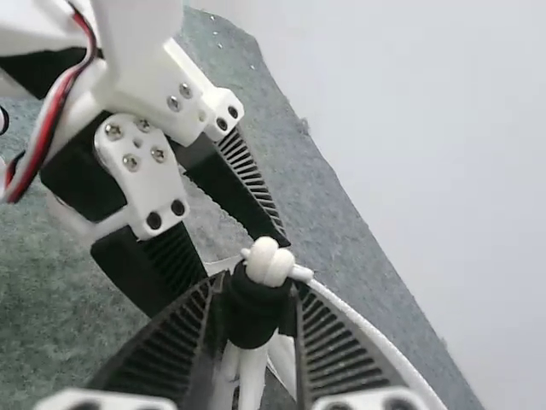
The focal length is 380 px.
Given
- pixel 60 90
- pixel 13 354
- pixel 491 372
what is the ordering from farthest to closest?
pixel 491 372, pixel 13 354, pixel 60 90

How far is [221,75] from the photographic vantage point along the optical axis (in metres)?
0.555

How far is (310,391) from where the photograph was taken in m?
0.080

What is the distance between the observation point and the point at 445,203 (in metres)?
0.486

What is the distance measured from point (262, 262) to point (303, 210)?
0.359m

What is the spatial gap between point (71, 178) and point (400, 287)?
0.456 meters

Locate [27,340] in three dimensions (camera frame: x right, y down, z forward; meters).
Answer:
(-0.156, 0.083, 0.237)

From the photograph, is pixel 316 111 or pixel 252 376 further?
pixel 316 111

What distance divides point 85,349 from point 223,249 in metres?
0.145

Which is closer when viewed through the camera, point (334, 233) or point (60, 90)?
point (60, 90)

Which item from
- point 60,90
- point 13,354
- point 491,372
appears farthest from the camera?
point 491,372

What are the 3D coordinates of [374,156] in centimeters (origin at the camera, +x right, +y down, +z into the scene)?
(13.3, -6.9, 54.7)

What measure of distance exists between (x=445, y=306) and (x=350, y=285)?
139 millimetres

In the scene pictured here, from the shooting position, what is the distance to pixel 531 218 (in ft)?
1.467

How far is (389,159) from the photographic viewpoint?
1.742ft

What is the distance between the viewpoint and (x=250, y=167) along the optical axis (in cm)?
18.4

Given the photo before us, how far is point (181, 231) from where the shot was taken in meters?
0.150

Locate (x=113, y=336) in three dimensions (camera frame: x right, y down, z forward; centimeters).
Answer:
(-11.5, 9.1, 26.7)

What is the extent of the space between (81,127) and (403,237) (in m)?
0.458

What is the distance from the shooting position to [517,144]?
0.462 meters

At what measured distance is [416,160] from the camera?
0.513 m

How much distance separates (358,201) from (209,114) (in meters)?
0.421
